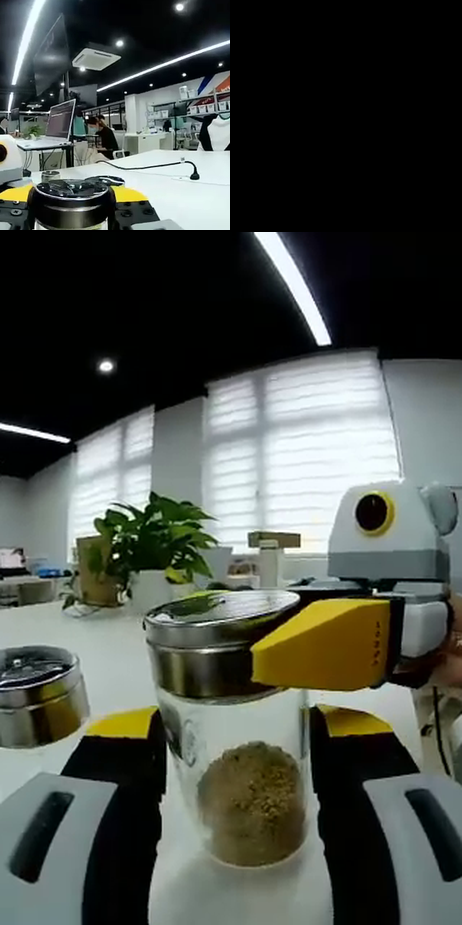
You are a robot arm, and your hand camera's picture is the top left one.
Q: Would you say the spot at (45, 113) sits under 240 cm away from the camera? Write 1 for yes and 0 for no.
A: 0
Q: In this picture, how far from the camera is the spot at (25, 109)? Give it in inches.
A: ~177.6 in.
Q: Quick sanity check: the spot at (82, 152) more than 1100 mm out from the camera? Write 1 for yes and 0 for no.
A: 1
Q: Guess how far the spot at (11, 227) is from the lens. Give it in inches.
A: ~1.6 in.
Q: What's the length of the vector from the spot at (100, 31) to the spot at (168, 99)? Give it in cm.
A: ~370.3 cm.
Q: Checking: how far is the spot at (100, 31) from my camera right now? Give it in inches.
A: ~107.6 in.
